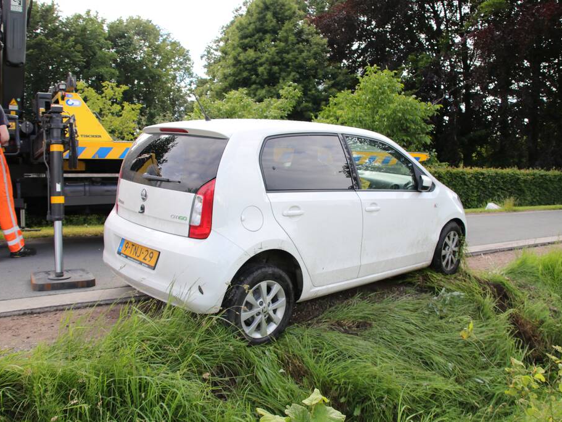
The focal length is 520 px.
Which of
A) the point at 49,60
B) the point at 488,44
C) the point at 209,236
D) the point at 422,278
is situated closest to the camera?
the point at 209,236

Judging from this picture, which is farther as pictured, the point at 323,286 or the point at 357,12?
the point at 357,12

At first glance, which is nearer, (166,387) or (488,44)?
(166,387)

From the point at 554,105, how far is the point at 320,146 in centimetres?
2644

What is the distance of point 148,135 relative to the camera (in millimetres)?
4469

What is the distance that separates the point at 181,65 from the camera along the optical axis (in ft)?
174

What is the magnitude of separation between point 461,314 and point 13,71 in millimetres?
6284

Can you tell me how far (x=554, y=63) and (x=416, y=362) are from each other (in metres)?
27.4

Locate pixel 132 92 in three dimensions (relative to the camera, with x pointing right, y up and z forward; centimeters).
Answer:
(-1113, 887, 3902)

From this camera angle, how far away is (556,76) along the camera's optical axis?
26.8 m

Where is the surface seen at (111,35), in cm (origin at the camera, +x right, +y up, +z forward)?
(-1212, 1252, 3723)

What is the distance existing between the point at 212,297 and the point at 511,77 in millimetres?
25430

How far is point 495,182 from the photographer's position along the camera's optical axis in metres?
18.8

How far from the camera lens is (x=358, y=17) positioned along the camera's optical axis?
26.6m

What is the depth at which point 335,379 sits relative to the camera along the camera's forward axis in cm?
344

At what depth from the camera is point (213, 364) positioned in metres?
3.28

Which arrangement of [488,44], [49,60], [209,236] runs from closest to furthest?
[209,236] → [488,44] → [49,60]

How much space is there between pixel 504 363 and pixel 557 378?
39 centimetres

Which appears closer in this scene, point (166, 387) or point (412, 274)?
point (166, 387)

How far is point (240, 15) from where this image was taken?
3022 cm

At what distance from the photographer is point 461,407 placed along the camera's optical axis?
380cm

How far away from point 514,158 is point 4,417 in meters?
28.5

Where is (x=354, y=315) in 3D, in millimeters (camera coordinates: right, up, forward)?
(616, -876, 4391)
